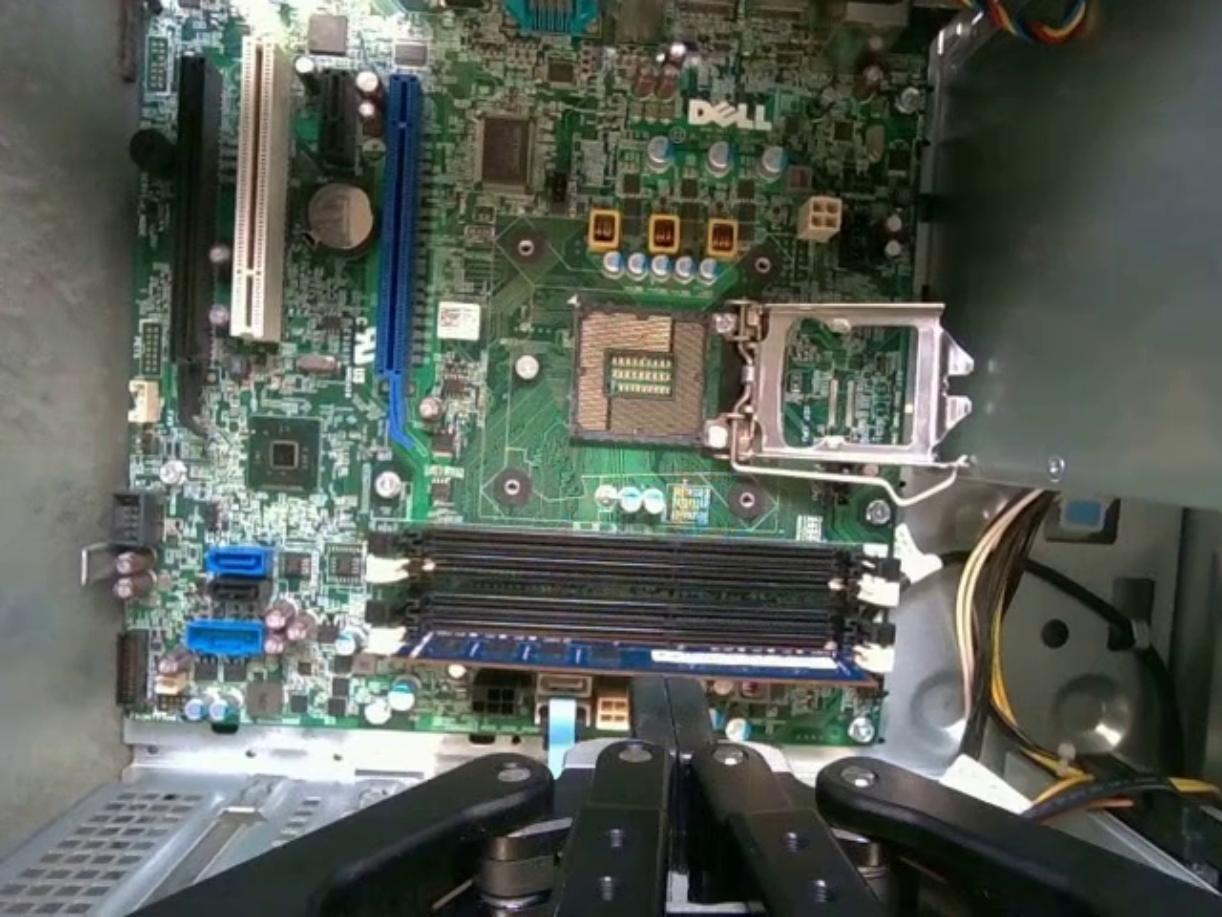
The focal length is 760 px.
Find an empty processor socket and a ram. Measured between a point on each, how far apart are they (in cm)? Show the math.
Empty processor socket: at (629, 369), depth: about 23.8 cm
Ram: at (650, 652), depth: about 22.4 cm
Offset across the image: about 8.6 cm
Depth offset = 23.8 - 22.4 = 1.4 cm
Distance = sqrt(offset across the image^2 + depth offset^2) = sqrt(8.6^2 + 1.4^2) = 8.7 cm
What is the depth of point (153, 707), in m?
0.237
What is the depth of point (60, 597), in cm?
21.0
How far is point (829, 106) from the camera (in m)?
0.234
